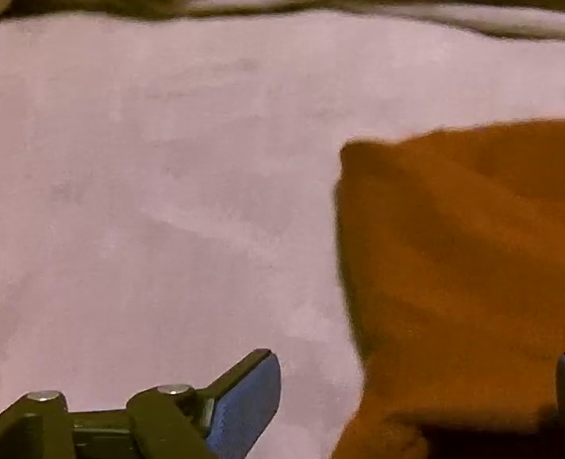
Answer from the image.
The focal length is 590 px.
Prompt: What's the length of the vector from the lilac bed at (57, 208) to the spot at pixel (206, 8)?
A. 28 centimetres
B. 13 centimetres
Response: A. 28 centimetres

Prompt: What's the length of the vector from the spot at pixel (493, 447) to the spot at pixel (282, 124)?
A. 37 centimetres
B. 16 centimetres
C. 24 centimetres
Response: C. 24 centimetres

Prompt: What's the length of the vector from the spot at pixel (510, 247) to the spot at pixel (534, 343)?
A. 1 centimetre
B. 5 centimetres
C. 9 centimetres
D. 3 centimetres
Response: B. 5 centimetres

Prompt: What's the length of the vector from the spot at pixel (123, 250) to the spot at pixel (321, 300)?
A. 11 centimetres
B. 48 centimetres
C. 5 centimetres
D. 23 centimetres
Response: A. 11 centimetres

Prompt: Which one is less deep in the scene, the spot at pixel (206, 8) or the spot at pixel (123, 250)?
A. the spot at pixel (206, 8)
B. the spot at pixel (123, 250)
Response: B. the spot at pixel (123, 250)

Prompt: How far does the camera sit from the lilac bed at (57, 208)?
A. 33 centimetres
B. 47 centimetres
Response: A. 33 centimetres

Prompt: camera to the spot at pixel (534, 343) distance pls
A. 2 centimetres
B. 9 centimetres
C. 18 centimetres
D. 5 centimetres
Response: C. 18 centimetres

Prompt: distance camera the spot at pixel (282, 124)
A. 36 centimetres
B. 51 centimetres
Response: A. 36 centimetres

